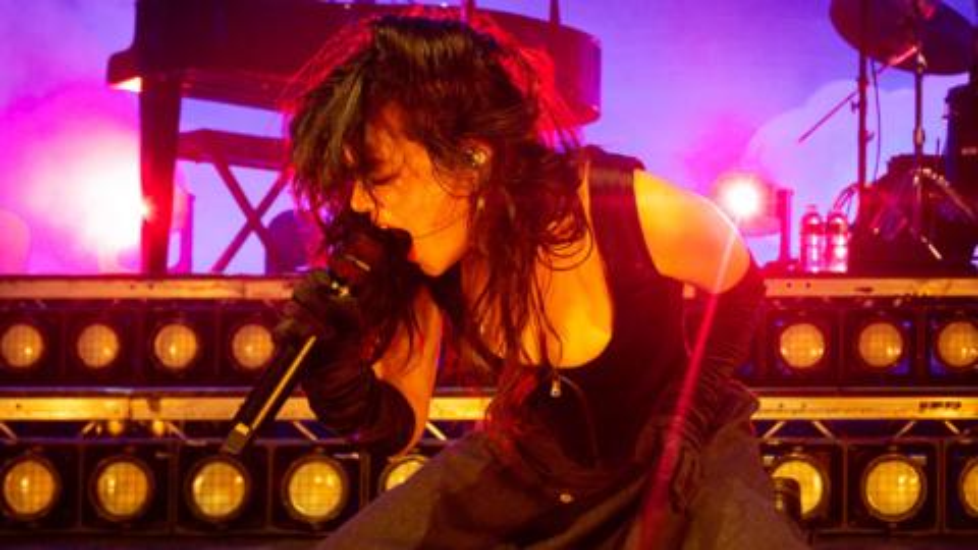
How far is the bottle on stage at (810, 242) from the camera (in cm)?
429.3
